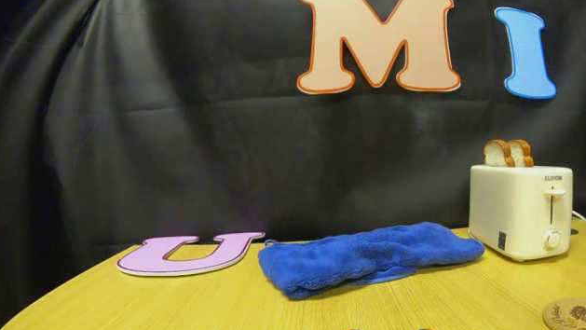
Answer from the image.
<question>Give me the depth of the point at (367, 242).</question>
<answer>The camera is 0.396 m from the point at (367, 242).</answer>
<question>Give me the difference in range between the point at (227, 149) and the point at (464, 262), the first being farther.</question>
<answer>About 0.276 m further away.</answer>
<question>Measure the point at (195, 12) to the point at (367, 242), straight line.</question>
<answer>0.710 m</answer>
<question>How much distance lies between the point at (306, 53) and the point at (258, 124), point to point?</question>
<answer>Roughly 0.196 m in a straight line.</answer>
<question>Estimate the distance from the camera to the point at (223, 203).</question>
<answer>Estimated at 0.650 m.</answer>
<question>does the point at (195, 12) sit further than 0.3 m away from the lens</question>
<answer>Yes.</answer>
